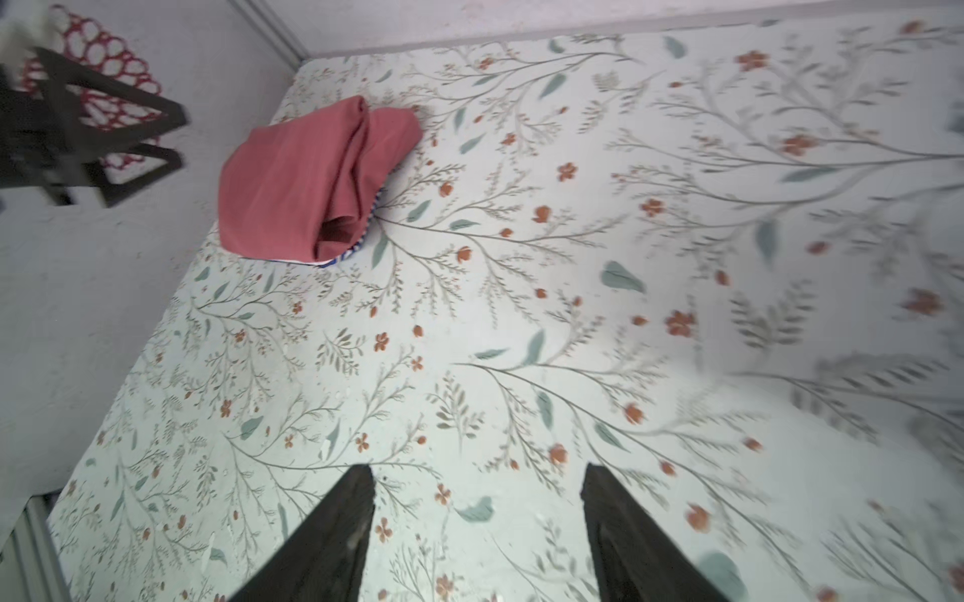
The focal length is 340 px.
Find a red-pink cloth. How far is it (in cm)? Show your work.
Position in the image: (303, 178)
Edges: (258, 257), (356, 96)
Span in pixels = √((356 − 258)² + (257 − 96)²) = 188 px
Real span ≈ 17.9 cm
Distance from the camera = focal length × real span / span in pixels = 340 × 17.9 / 188 = 32.4 cm
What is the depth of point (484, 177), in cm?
31.5
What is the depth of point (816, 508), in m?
0.163
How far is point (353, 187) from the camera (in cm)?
32.4
